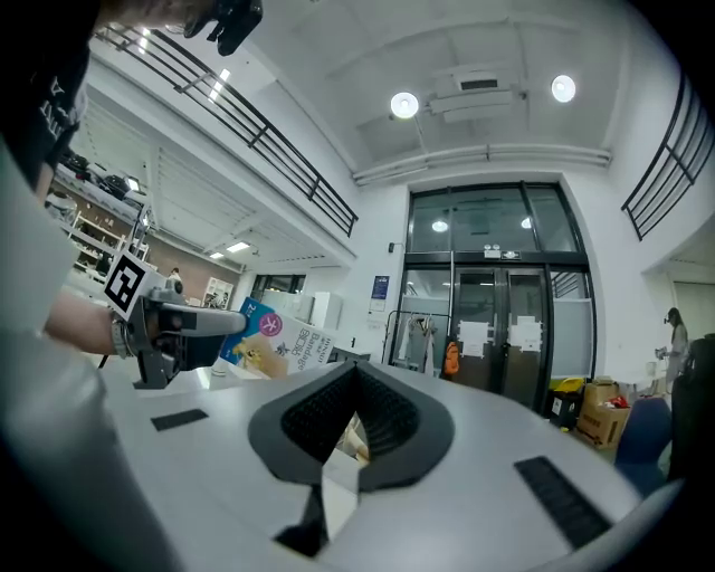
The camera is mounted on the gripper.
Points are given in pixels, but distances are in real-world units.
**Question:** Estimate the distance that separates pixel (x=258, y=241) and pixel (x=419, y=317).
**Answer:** I get 389.8 cm.

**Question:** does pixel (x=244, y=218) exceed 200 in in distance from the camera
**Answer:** no

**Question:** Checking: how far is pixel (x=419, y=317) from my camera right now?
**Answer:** It's about 247.8 cm away.

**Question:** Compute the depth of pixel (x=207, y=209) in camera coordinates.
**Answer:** It's roughly 253.4 cm from the lens.

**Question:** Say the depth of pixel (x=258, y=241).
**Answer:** It's roughly 372.6 cm from the lens.

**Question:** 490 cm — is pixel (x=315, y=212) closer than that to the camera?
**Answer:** yes

